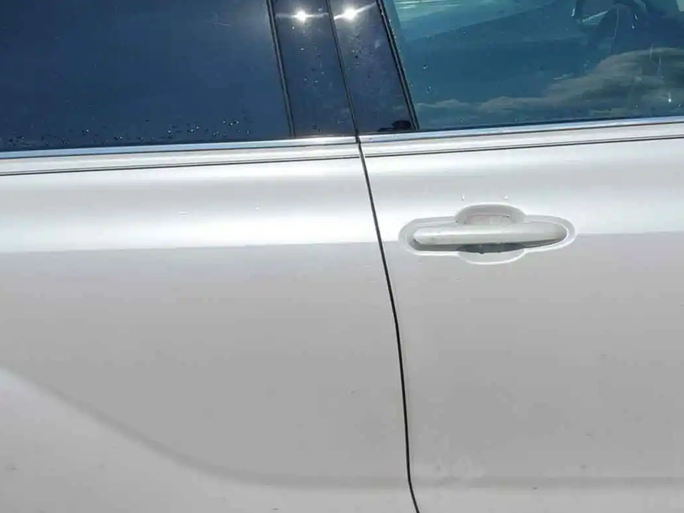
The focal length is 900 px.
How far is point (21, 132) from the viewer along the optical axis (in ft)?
6.06

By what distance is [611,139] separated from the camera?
178 cm

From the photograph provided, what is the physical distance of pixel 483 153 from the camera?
178 centimetres

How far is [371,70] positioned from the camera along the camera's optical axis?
5.99 ft

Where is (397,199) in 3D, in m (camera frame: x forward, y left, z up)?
(1.75, -0.11, 0.11)

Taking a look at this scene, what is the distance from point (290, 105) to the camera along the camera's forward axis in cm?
182

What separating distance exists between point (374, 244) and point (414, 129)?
0.84 feet

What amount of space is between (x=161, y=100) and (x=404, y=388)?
759mm

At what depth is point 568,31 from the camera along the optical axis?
1.99 meters

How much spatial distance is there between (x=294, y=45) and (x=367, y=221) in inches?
15.7

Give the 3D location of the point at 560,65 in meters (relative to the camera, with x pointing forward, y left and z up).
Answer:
(1.92, -0.47, 0.41)

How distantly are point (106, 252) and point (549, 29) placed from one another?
1067mm

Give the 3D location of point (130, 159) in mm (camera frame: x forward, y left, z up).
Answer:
(1809, 420, 195)

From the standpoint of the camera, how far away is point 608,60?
1.93 meters

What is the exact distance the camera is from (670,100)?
6.13 feet

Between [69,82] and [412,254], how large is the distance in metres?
0.79

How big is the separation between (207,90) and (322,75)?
0.78ft

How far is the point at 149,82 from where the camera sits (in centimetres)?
185
